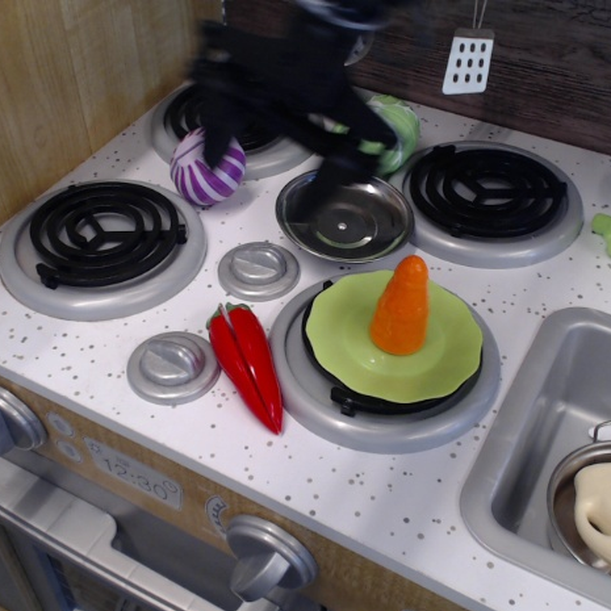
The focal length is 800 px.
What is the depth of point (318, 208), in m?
0.38
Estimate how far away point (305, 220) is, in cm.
39.0
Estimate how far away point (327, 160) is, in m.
0.36
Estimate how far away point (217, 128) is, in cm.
37.0
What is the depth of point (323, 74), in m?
0.34
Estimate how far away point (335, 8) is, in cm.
30.8
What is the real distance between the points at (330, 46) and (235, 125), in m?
0.08
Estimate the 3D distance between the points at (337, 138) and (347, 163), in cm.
1.7
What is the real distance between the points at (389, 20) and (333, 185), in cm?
7.9
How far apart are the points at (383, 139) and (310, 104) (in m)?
0.04
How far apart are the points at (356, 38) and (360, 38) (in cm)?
0.2
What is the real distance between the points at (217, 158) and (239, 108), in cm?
3.5
